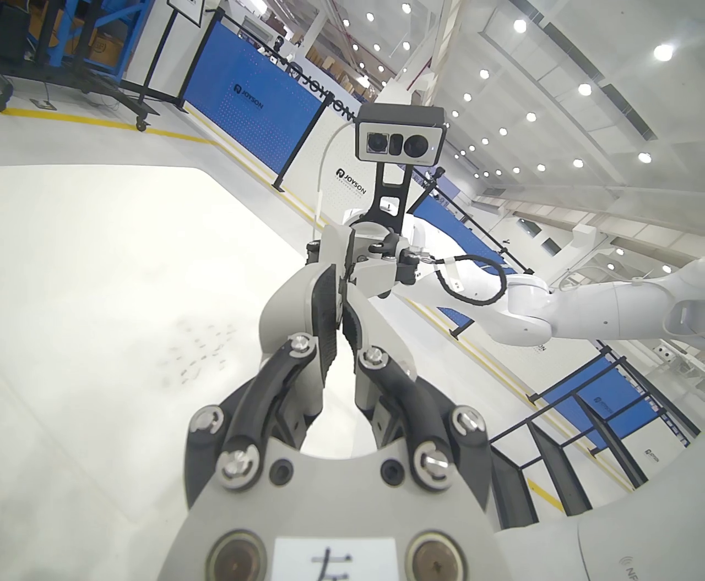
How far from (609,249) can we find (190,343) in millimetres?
7185

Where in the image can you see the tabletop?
(109,266)

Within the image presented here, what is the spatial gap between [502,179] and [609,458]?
239.49 inches

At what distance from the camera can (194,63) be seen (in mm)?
2784

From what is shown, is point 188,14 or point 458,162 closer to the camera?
point 188,14

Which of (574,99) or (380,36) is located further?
(380,36)

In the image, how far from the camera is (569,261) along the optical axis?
16.904 feet

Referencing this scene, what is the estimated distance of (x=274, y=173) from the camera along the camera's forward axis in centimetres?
319.9

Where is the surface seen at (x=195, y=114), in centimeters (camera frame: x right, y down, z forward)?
(-179.6, -216.5, 308.8)

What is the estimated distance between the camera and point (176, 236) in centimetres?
42.0

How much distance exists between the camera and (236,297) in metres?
0.42

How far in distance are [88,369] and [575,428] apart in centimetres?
604.6

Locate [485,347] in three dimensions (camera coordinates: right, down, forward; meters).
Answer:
(2.173, 0.856, 3.944)

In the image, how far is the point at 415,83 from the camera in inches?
191.28

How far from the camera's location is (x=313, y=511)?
0.169 feet

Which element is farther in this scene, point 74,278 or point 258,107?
point 258,107

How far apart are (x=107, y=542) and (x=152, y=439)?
0.08m

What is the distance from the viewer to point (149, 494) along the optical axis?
0.641ft
